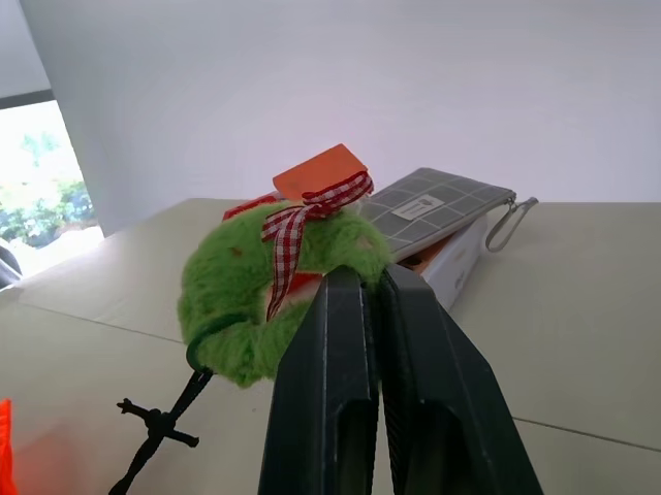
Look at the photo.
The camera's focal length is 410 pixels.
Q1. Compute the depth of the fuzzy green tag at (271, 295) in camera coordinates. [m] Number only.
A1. 0.120

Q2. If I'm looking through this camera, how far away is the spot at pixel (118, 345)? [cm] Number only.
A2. 41.9

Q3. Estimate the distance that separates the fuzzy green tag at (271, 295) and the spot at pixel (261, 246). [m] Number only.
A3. 0.015

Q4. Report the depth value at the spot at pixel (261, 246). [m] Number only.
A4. 0.116

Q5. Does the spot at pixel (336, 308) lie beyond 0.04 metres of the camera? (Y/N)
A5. Y.

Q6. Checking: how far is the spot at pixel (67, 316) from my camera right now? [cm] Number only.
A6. 50.1

